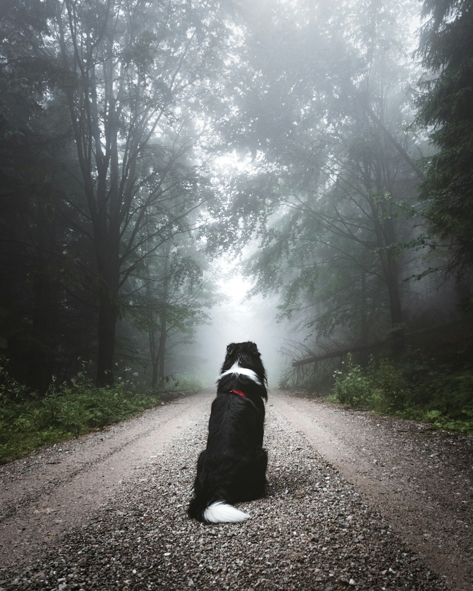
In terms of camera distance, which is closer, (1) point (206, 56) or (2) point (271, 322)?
(1) point (206, 56)

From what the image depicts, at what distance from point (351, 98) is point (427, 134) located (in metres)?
3.77

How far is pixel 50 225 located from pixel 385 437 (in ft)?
38.6

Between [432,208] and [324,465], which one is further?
[432,208]

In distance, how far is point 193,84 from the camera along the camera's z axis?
10.5 metres

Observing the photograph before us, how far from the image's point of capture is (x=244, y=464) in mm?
2588

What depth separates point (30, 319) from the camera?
1043 centimetres

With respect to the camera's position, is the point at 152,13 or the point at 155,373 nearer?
the point at 152,13

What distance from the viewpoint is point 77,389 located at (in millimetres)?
9062

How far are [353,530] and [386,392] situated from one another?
555 cm

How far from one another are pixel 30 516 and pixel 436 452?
176 inches

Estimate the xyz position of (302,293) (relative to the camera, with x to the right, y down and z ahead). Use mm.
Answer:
(4315, -140, 19109)

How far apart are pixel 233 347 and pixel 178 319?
7.05m

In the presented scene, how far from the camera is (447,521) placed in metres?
2.15

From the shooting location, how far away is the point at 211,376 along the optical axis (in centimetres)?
3041

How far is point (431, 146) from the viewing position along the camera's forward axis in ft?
44.3

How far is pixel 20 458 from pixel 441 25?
1271 centimetres

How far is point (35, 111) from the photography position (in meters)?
9.22

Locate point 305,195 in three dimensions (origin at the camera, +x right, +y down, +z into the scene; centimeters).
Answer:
(320, -468, 1351)

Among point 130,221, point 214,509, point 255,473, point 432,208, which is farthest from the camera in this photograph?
point 130,221

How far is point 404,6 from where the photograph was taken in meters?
10.9

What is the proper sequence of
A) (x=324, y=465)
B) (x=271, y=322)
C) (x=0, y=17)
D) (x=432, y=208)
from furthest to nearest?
1. (x=271, y=322)
2. (x=0, y=17)
3. (x=432, y=208)
4. (x=324, y=465)

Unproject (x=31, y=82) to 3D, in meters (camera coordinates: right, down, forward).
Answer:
(-5.20, -5.41, 7.36)
